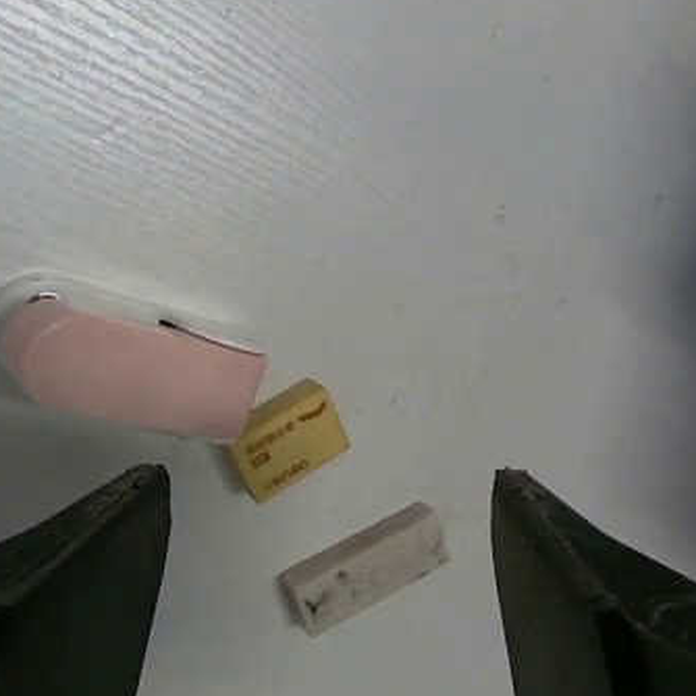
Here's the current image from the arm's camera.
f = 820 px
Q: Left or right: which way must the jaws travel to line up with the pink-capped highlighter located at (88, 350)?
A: Left, that's it.
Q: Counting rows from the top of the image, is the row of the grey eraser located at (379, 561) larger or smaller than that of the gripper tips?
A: The row number is larger for the grey eraser located at (379, 561).
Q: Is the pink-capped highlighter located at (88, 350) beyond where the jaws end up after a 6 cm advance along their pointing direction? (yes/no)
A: no
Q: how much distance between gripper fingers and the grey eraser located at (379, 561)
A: Close to 11.8 cm.
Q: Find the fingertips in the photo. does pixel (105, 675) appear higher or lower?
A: Pixel (105, 675) is lower in the photo.
